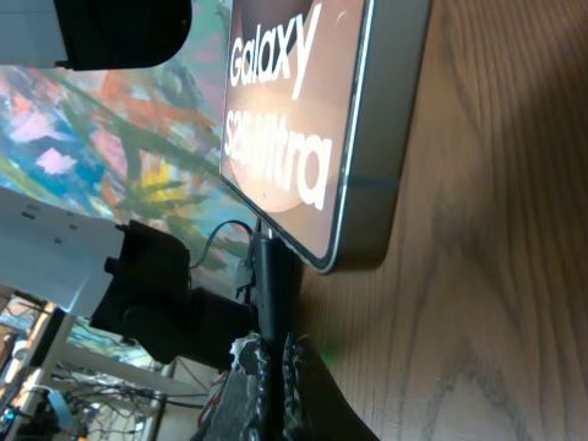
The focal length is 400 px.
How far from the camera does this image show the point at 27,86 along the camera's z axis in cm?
91.7

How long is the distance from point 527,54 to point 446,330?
0.217 meters

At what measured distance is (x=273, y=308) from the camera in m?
0.090

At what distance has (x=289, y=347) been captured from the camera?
0.280 feet

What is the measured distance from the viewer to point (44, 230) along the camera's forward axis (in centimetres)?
26.0

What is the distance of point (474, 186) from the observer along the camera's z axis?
29.1 centimetres

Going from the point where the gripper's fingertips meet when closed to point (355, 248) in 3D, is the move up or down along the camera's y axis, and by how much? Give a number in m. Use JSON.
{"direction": "up", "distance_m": 0.031}

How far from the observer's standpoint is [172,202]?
123.0 centimetres

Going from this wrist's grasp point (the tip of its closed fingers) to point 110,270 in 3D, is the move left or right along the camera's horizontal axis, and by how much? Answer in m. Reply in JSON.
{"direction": "left", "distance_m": 0.126}

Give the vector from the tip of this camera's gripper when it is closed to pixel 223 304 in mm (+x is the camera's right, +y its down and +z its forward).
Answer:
(-56, 41, 258)

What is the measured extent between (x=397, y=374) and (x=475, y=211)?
0.122 m

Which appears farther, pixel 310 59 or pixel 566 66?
pixel 566 66

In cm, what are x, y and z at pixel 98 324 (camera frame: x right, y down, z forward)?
(-14.2, 7.5, 27.8)

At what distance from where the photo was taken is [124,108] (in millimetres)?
939

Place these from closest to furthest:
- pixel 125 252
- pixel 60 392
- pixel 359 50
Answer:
pixel 359 50
pixel 125 252
pixel 60 392

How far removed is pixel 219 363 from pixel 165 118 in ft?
2.501

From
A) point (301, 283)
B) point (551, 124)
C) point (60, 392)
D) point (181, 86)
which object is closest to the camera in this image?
point (551, 124)

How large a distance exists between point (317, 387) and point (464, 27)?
410mm

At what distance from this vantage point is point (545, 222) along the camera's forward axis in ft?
0.788

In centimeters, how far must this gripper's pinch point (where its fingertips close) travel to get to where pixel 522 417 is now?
17.3

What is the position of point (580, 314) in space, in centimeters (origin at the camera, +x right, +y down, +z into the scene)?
(14.0, 4.6, 20.5)

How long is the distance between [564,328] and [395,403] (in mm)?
107

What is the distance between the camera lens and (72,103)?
0.945 metres

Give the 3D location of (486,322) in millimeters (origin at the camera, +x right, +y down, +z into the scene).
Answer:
(111, 59, 239)

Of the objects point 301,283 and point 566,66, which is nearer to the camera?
point 566,66

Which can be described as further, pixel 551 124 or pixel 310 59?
pixel 551 124

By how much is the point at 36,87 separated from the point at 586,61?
3.502ft
